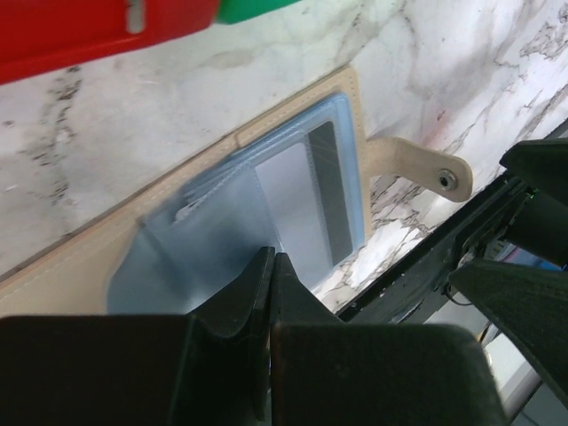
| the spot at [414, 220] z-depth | 24.6 cm. |
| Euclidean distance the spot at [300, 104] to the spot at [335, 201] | 5.2 cm. |
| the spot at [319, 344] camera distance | 3.3 cm. |
